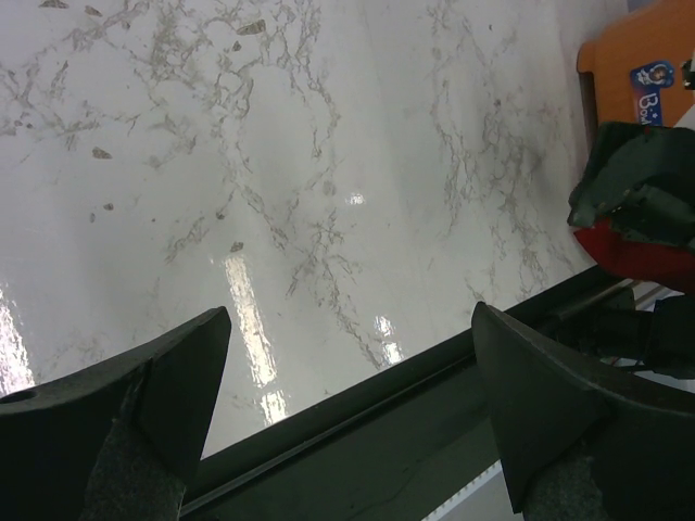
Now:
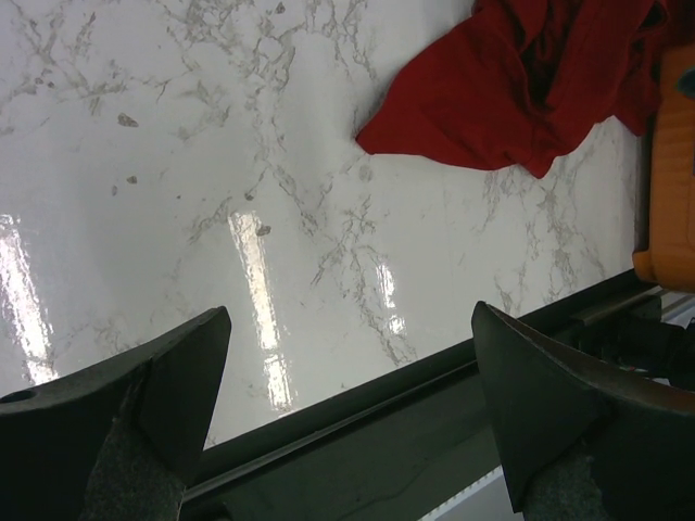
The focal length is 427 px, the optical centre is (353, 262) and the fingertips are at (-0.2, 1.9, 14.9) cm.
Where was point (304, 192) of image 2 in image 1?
[272, 209]
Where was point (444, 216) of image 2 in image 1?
[409, 224]
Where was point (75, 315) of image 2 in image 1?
[60, 336]
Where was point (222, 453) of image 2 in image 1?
[214, 467]
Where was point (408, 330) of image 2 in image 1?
[386, 334]
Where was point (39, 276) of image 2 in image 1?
[24, 301]
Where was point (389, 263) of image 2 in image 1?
[360, 270]
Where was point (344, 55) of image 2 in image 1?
[299, 84]
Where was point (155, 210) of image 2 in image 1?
[132, 233]
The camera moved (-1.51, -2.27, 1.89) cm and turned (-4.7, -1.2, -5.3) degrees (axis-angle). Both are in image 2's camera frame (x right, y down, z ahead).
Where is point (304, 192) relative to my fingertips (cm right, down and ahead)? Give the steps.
Same point in image 1: (272, 209)
Lens distortion: small
Corrected for the turn = (272, 209) rotated by (4.7, 1.2, 5.3) degrees = (287, 166)
Disparity in y = 166 − 192 = -26 px
Pixels from centre = 166 − 262 = -96 px
Depth = (focal length × move down − pixels from centre × move ahead) ÷ disparity = (427 × (-2.27) − (-96) × 1.89) ÷ (-26) = (-969.29 − (-181.44)) ÷ (-26) = -787.85 ÷ (-26) = 30.3 cm
Right of the camera = (x − centre x) × depth ÷ focal length = (304 − 353) × 30.3 ÷ 427 = -3.5 cm
Down from the camera = (y − centre y) × depth ÷ focal length = (192 − 262) × 30.3 ÷ 427 = -5.0 cm
From the fingertips = (right, down, depth) − fingertips = (-3.5, -5.0, 30.3) − (-0.2, 1.9, 14.9) = (-3.3, -6.9, 15.4) cm
Between the fingers? no
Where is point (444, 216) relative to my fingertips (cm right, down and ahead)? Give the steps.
Same point in image 1: (409, 224)
Lens distortion: small
Corrected for the turn = (409, 224) rotated by (4.7, 1.2, 5.3) degrees = (424, 194)
Disparity in y = 194 − 216 = -22 px
Pixels from centre = 194 − 262 = -68 px
Depth = (focal length × move down − pixels from centre × move ahead) ÷ disparity = (427 × (-2.27) − (-68) × 1.89) ÷ (-22) = (-969.29 − (-128.52)) ÷ (-22) = -840.77 ÷ (-22) = 38.2 cm
Right of the camera = (x − centre x) × depth ÷ focal length = (444 − 353) × 38.2 ÷ 427 = 8.1 cm
Down from the camera = (y − centre y) × depth ÷ focal length = (216 − 262) × 38.2 ÷ 427 = -4.1 cm
From the fingertips = (right, down, depth) − fingertips = (8.1, -4.1, 38.2) − (-0.2, 1.9, 14.9) = (8.3, -6.0, 23.3) cm
Between the fingers? no
